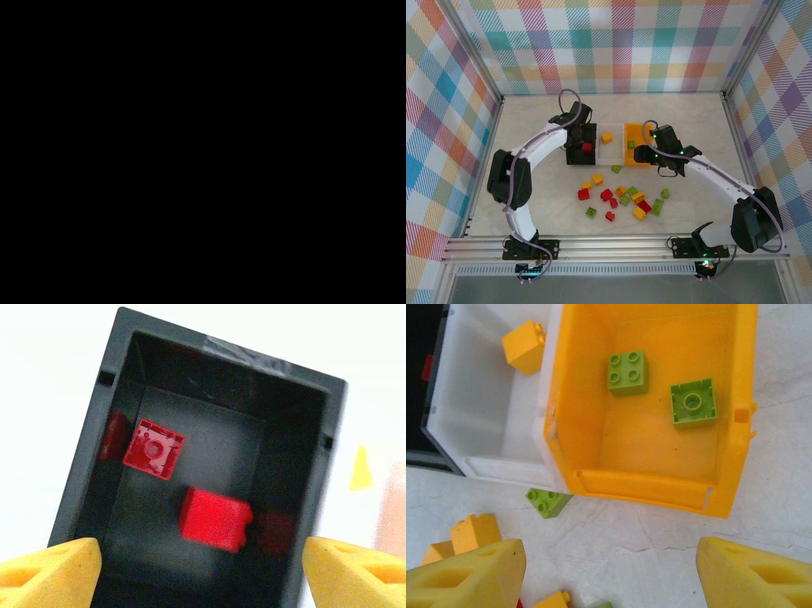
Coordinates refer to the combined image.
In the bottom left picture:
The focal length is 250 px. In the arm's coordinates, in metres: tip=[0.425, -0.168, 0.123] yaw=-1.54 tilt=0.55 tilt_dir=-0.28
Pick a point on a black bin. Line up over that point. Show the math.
Black bin: at (85, 475)
Where the gripper would land: (181, 518)
Offset right in the picture ≈ -0.047 m
Offset up in the picture ≈ 0.028 m
Picture right, in the arm's axes = (cos(yaw), sin(yaw)) = (cos(-1.54), sin(-1.54)) = (0.031, -1.000)
Picture up, in the arm's axes = (-sin(yaw), cos(yaw)) = (1.000, 0.031)
Move = offset right * picture right + offset up * picture up = -0.047 * (0.031, -1.000) + 0.028 * (1.000, 0.031) = (0.027, 0.048) m
Goal = tip + move = (0.425, -0.168) + (0.027, 0.048) = (0.452, -0.120) m
Distance to move = sqrt(0.027^2 + 0.048^2) = 0.055 m
Lined up before moving (within 0.02 m)? 0.055 >= 0.02, so no
